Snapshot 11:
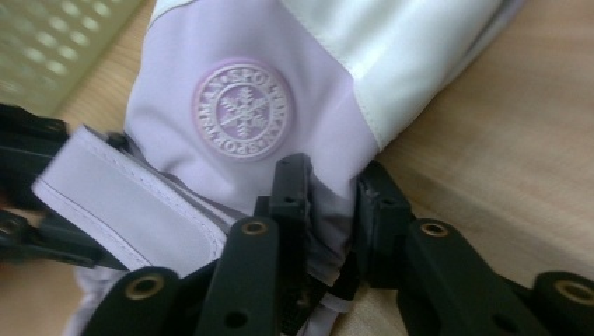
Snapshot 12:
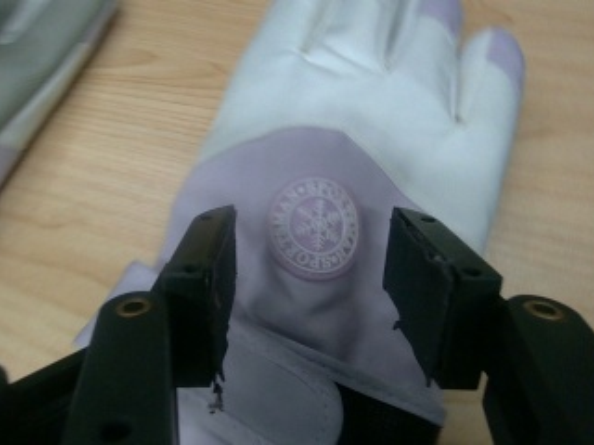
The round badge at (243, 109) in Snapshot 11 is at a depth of 9 centimetres.
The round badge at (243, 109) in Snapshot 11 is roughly 3 centimetres across.
